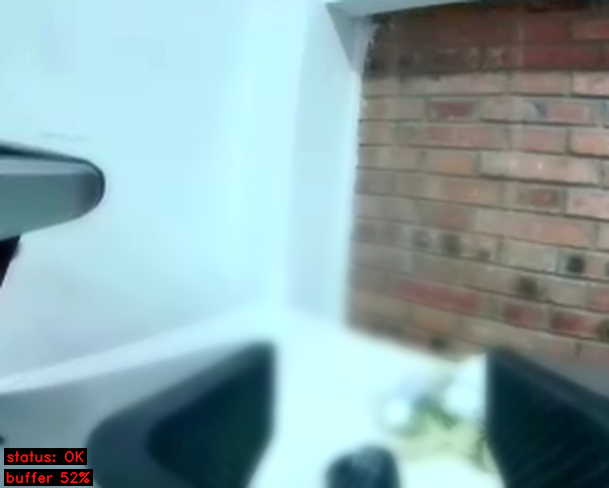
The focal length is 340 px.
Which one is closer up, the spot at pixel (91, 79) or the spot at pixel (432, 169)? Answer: the spot at pixel (91, 79)
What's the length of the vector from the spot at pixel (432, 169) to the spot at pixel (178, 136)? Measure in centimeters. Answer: 52.4 centimeters
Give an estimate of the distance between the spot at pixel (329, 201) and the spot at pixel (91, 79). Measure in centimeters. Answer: 52.5 centimeters
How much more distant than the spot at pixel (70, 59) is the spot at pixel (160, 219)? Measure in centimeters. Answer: 19.0 centimeters
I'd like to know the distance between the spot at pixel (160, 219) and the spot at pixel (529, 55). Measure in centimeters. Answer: 79.3 centimeters
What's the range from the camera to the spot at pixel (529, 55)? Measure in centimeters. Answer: 50.0 centimeters
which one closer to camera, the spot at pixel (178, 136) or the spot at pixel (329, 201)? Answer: the spot at pixel (178, 136)
